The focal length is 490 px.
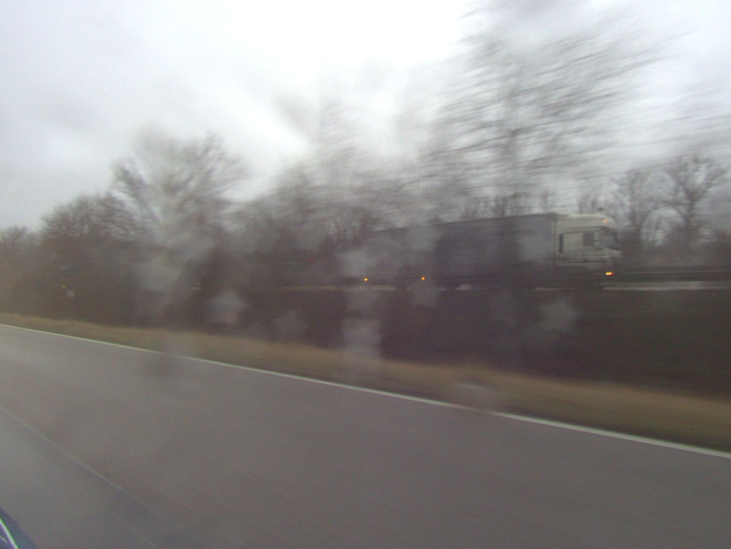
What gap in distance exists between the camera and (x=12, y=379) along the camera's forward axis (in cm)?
888

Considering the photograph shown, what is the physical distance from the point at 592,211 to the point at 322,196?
772 centimetres

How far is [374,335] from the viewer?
12.7m

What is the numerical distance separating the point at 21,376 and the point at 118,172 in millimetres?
30750

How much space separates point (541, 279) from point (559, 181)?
2.38 meters

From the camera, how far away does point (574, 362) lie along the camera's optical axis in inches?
380

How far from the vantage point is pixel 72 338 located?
55.1ft

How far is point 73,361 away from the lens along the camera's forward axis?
1076 cm

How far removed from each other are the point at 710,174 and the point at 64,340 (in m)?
18.8

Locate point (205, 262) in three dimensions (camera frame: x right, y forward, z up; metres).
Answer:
(-7.07, 22.23, 0.51)

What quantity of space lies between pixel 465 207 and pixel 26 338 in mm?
15032

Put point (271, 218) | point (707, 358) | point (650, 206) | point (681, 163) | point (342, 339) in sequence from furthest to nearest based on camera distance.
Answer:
point (271, 218), point (342, 339), point (650, 206), point (681, 163), point (707, 358)

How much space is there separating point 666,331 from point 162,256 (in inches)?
848

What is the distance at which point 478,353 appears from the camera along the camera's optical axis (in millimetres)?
10816

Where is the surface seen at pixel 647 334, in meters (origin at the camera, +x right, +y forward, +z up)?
(5.24, 8.88, -1.08)

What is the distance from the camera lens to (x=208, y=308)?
62.4 ft

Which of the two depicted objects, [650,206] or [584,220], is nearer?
[584,220]

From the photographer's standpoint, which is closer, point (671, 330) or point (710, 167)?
point (671, 330)

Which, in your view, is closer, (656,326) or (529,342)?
(656,326)

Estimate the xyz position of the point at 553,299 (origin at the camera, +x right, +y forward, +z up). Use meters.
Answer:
(3.97, 10.18, -0.52)

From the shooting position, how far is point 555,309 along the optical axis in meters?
10.3

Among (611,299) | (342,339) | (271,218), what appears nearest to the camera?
(611,299)

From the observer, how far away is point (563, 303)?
10086 millimetres
